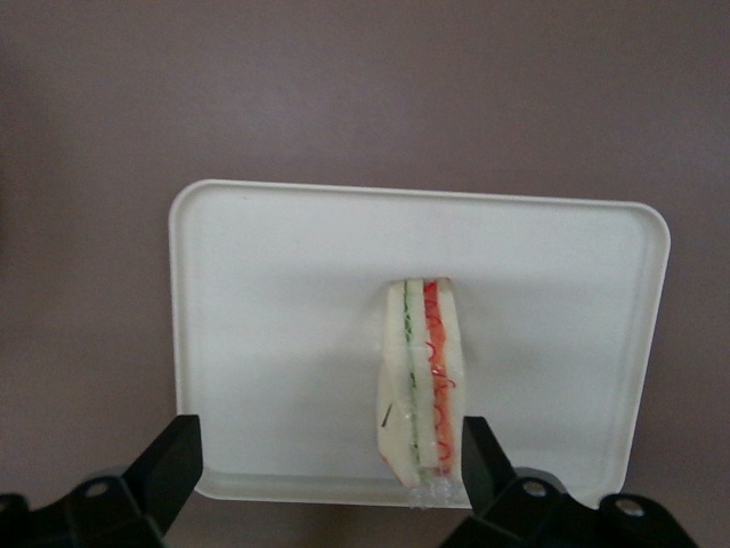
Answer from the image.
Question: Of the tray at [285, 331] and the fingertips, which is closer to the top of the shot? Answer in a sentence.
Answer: The tray at [285, 331] is closer to the top edge than the fingertips.

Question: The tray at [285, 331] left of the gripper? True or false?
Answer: True.

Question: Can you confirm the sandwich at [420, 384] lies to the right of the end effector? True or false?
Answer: True.

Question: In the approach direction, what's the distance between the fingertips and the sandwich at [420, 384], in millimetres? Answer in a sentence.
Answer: To be level with the sandwich at [420, 384], the gripper must still advance 134 mm.

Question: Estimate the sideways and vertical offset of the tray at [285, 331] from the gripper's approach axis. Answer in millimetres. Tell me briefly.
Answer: Move 53 mm left and 21 mm down.

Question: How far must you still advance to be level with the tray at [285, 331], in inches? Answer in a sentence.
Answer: Depth-wise, along the approach, the tray at [285, 331] lies in front of the fingers by 7.6 in.

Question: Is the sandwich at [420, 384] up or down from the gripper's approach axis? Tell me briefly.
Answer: You'd move down.

